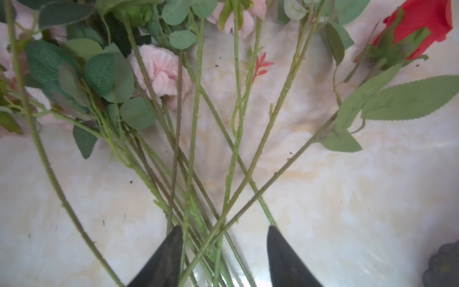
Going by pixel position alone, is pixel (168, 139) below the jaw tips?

No.

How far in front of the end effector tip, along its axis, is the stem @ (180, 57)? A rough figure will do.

14 cm.

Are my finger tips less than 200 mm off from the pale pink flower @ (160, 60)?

Yes.

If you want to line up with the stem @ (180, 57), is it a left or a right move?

Left.

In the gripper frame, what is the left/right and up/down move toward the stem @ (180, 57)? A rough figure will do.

Left: 5 cm, then up: 9 cm.

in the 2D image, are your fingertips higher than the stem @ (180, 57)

No.

